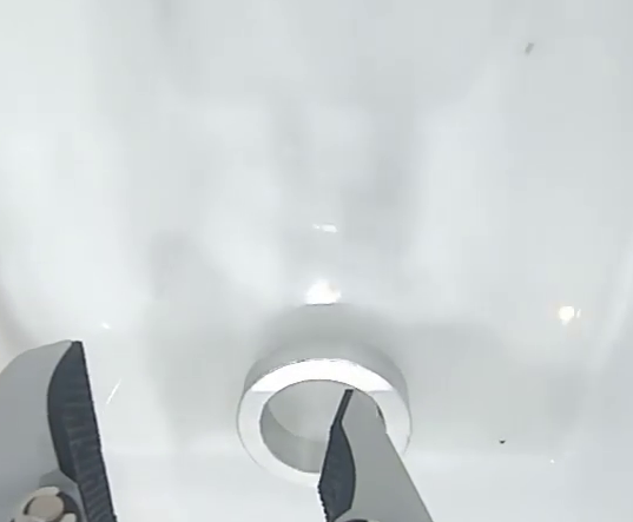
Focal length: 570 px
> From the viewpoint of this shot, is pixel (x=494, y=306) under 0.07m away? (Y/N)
N
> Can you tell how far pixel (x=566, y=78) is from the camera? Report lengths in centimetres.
14.0cm
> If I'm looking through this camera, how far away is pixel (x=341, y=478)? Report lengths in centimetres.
10.7cm
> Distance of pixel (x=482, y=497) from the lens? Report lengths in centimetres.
18.8cm
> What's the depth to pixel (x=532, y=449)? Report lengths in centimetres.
17.9cm
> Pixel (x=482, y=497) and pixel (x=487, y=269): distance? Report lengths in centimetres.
8.3cm
